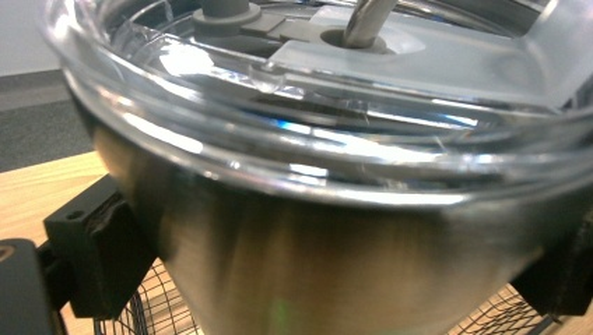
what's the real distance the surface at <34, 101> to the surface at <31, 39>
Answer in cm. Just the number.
25.4
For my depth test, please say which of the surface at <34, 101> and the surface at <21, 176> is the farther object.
surface at <34, 101>
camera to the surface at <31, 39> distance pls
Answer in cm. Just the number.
126.8
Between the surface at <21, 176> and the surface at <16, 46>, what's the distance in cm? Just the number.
142.2
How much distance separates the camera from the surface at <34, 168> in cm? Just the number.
30.3
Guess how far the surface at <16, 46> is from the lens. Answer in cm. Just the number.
126.3
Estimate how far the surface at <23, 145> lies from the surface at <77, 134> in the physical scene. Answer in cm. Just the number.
17.5
